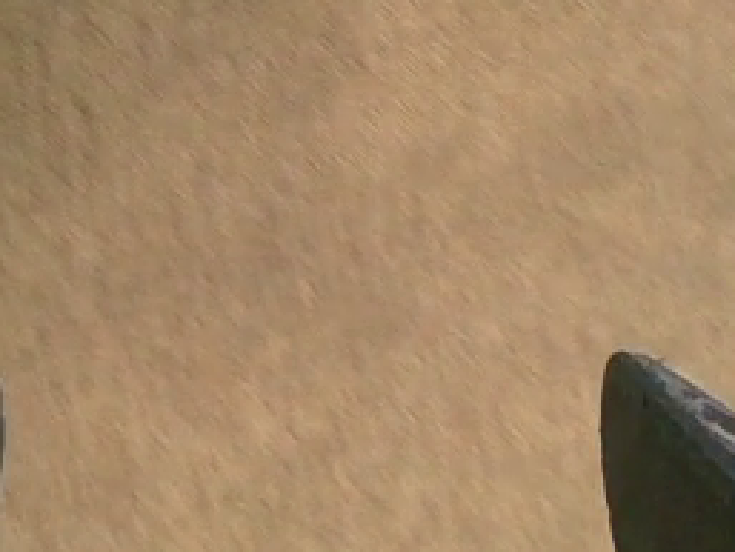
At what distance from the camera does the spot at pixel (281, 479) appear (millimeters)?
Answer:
roughly 251 mm
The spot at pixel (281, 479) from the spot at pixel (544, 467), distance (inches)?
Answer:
roughly 2.8 in
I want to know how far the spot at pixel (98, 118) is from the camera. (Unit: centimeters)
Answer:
roughly 21.5 cm
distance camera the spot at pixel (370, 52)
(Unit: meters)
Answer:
roughly 0.244 m
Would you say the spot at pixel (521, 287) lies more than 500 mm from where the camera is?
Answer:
nope
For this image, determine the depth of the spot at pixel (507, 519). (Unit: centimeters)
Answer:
roughly 28.9 cm
